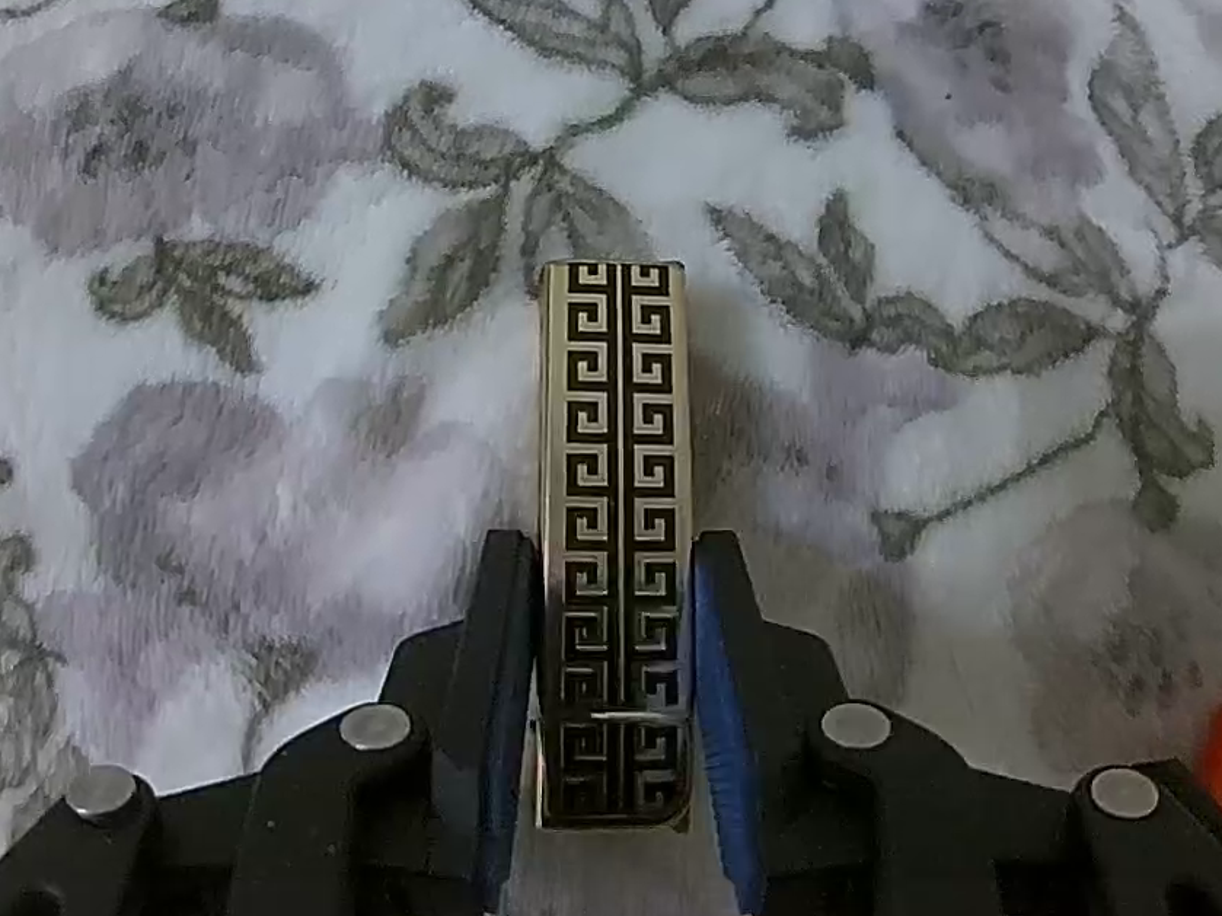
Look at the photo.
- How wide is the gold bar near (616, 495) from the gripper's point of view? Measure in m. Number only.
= 0.02
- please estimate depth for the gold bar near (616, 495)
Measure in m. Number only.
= 0.12
